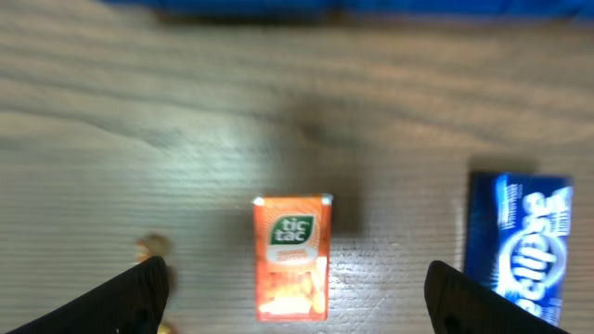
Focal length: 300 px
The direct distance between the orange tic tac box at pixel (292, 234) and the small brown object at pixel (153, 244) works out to 74 mm.
